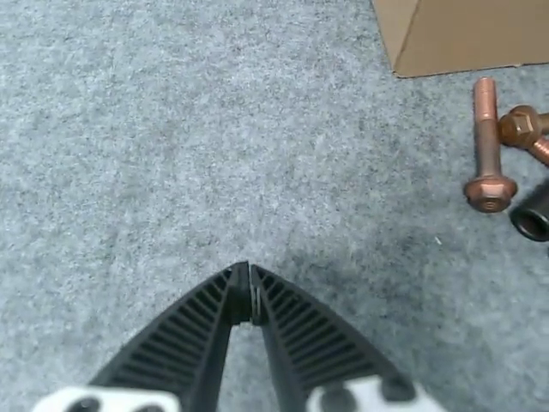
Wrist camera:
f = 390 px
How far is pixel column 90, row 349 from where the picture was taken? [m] Its depth is about 0.164 m.
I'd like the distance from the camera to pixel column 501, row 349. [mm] The depth is 157 mm.
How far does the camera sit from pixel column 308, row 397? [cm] Depth: 7.8 cm.
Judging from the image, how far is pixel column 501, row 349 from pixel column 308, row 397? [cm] Close to 11.8 cm.
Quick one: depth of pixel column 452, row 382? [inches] Estimated at 6.0 in.
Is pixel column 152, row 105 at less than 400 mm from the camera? yes
